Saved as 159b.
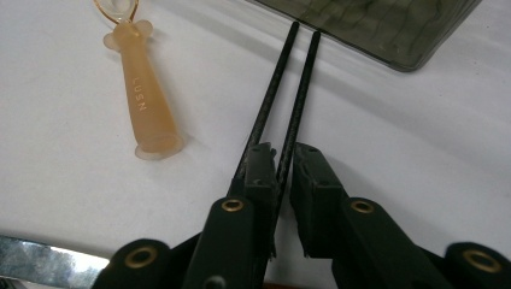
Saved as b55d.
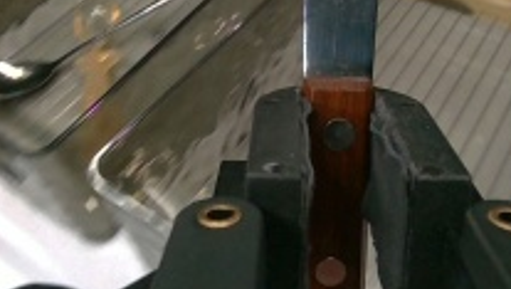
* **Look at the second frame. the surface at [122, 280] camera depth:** 25.3 centimeters.
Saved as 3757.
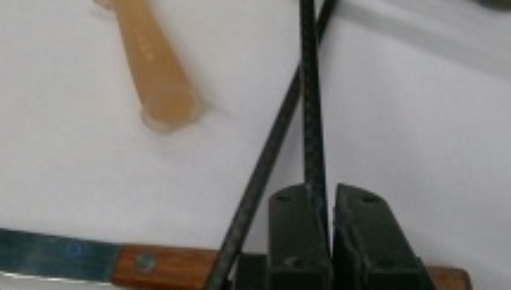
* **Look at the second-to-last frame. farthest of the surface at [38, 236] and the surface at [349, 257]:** The surface at [38, 236].
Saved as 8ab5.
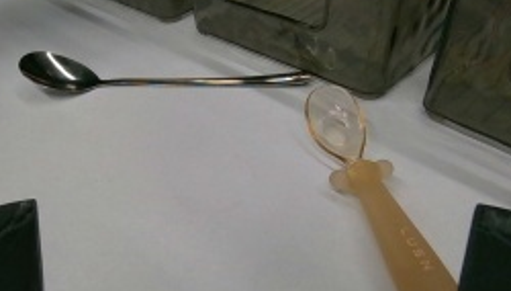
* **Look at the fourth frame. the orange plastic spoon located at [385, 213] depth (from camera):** 17.5 centimeters.
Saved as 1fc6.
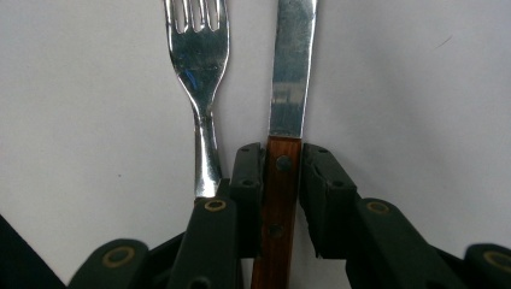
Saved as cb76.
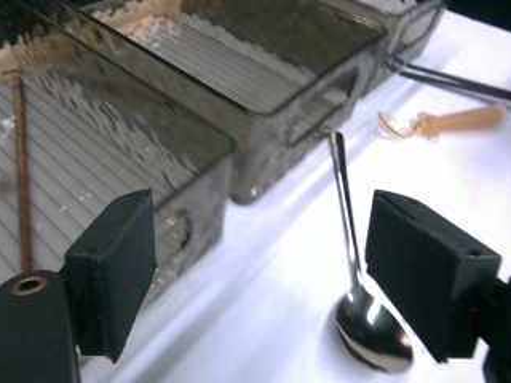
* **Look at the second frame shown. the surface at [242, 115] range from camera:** 27.7 centimeters.
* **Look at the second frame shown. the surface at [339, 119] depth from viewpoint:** 9.1 centimeters.
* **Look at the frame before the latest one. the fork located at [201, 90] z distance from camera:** 10.2 centimeters.
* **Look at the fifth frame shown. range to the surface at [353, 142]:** 10.5 centimeters.
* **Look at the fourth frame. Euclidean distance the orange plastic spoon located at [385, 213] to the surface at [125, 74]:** 19.2 centimeters.
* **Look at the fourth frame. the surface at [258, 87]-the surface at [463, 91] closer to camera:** The surface at [463, 91].
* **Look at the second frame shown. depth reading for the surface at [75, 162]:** 22.0 centimeters.
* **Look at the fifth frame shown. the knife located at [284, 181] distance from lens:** 8.8 centimeters.
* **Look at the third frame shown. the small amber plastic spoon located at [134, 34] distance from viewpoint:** 18.7 centimeters.
